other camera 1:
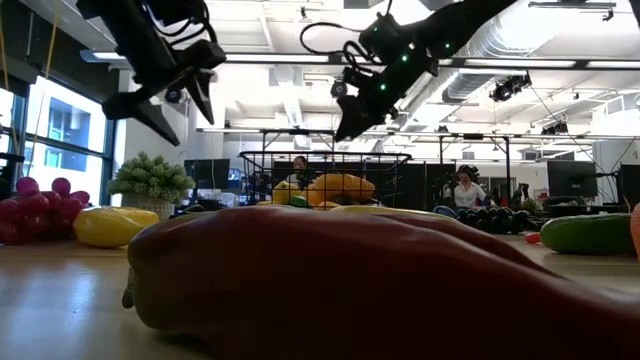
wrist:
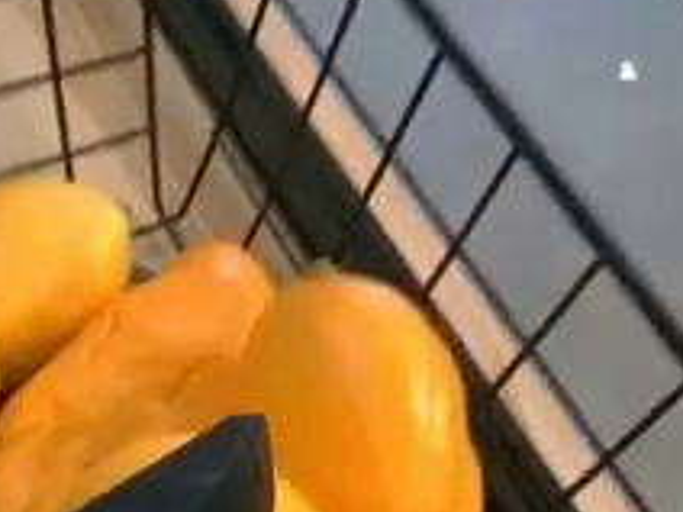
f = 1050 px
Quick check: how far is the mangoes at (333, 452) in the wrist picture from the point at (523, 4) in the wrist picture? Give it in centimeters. ~158.5 cm
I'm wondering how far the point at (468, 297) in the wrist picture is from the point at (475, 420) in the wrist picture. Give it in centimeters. ~4.3 cm
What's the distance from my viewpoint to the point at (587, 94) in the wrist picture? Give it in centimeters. ~160.8 cm
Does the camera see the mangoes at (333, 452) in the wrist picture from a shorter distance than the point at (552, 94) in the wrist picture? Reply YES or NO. YES
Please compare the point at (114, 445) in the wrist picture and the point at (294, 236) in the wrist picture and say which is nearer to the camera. the point at (114, 445) in the wrist picture
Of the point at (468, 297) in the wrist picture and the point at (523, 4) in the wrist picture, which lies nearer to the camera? the point at (468, 297) in the wrist picture
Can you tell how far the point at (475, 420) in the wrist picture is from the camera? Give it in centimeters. ~29.6 cm
